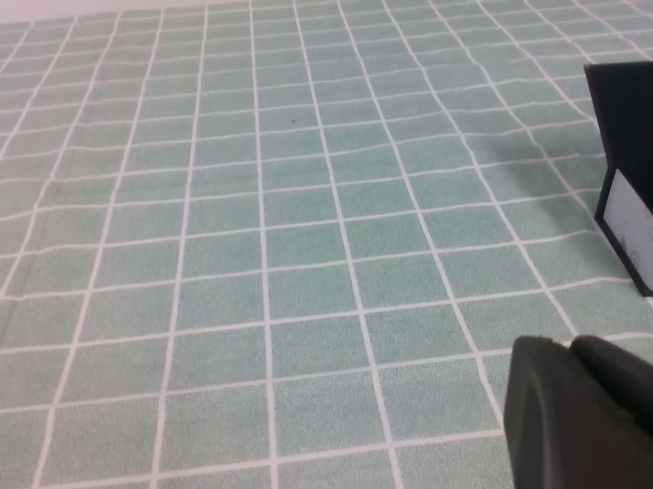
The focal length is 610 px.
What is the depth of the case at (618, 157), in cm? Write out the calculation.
True size: about 11.3 cm
Opposite edges: (618, 63), (618, 256)
Size in the image = 256 - 63 = 193 px
Depth = focal length * true size / size in the image = 610 * 11.3 / 193 = 35.7 cm
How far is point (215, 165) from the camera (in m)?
0.44
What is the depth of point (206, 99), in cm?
52.5
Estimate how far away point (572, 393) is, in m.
0.09
